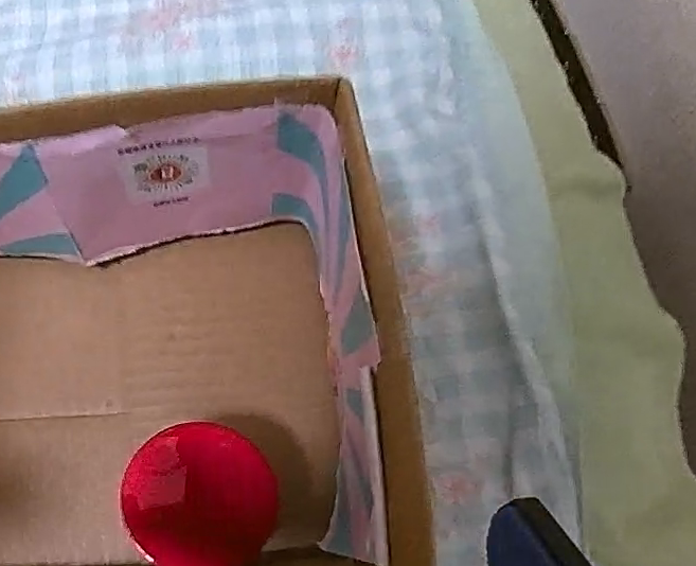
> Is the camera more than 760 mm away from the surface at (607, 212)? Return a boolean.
false
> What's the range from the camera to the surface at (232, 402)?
Roughly 250 mm.
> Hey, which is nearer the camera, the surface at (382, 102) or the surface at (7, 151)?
Pretty sure it's the surface at (7, 151).
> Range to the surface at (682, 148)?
Around 460 mm.
